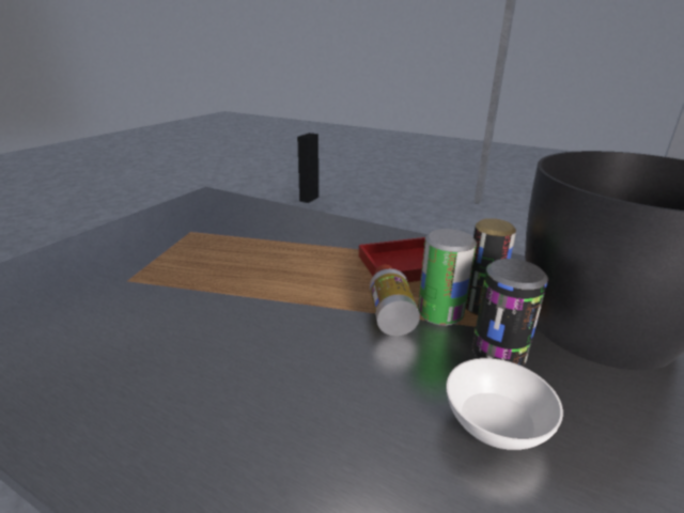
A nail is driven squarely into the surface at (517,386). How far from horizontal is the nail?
About 33°.

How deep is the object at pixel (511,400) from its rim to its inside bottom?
About 32 mm.

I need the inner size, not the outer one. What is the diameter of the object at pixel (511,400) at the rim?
About 106 mm.

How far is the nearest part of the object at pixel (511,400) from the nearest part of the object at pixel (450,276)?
About 112 mm.

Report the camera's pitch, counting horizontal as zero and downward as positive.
About 27°.

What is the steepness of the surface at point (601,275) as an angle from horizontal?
About 85°.

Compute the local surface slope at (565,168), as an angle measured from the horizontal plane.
About 89°.

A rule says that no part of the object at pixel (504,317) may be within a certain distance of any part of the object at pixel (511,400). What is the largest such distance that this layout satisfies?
About 30 mm.

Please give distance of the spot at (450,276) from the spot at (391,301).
About 84 mm.

